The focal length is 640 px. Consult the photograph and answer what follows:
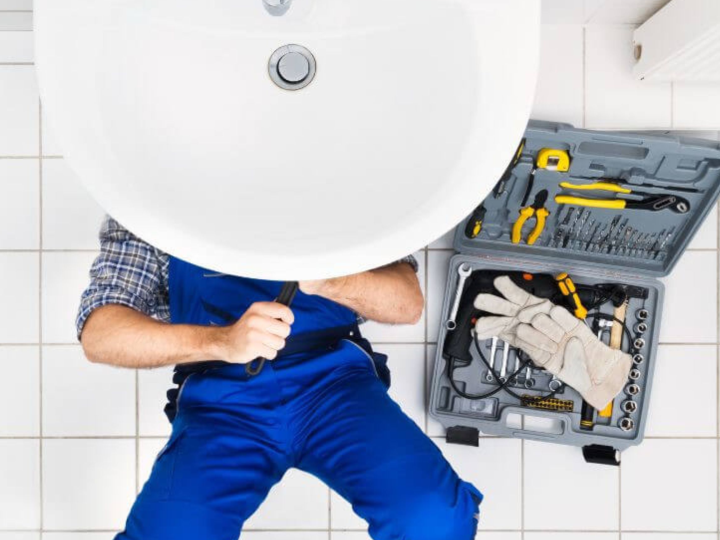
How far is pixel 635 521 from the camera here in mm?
1562

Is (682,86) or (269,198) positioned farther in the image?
(682,86)

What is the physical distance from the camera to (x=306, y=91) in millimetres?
707

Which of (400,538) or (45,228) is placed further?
(45,228)

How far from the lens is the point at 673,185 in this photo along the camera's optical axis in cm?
125

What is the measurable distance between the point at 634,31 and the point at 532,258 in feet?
1.61

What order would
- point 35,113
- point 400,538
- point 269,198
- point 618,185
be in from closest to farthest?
1. point 269,198
2. point 400,538
3. point 618,185
4. point 35,113

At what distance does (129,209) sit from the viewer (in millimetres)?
627

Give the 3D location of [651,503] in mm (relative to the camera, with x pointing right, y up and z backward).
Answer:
(705, -565, -1561)

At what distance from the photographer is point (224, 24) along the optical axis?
2.29ft

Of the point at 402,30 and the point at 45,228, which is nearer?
the point at 402,30

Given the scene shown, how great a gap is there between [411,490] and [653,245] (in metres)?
0.75

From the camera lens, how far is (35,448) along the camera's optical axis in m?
1.53

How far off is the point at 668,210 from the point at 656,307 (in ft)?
0.79

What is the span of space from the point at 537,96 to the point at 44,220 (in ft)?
3.72

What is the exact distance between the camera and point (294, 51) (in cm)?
70

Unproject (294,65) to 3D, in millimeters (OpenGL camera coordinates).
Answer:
(-71, 224, -703)

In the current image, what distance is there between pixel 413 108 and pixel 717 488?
4.52 ft

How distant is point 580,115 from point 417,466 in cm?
75

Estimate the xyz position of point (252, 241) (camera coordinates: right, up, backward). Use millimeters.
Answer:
(-109, 29, -651)

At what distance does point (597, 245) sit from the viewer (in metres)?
1.36

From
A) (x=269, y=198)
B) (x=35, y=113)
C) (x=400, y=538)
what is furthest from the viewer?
(x=35, y=113)

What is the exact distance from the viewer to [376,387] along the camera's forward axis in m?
1.13
